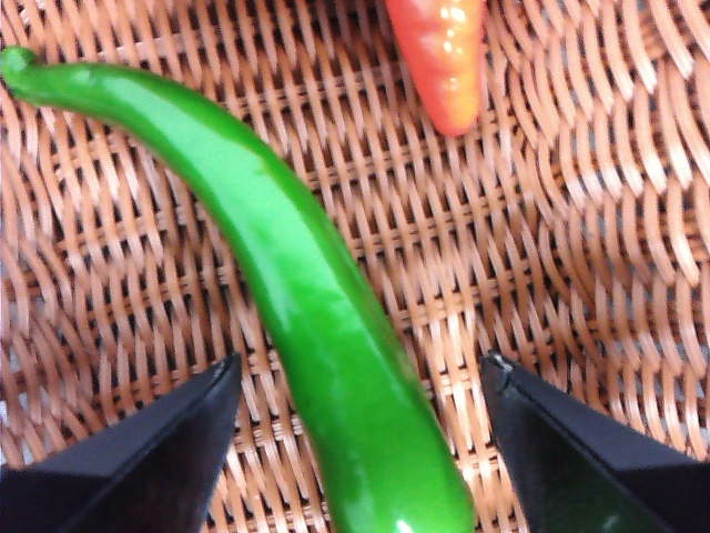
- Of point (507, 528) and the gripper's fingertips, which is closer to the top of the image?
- The gripper's fingertips.
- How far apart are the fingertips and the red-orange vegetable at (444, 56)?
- 8.2 cm.
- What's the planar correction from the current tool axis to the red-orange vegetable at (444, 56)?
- Right by 2.0 cm / up by 7.7 cm.
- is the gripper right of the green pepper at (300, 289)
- Yes.
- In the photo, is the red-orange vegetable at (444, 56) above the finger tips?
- Yes.
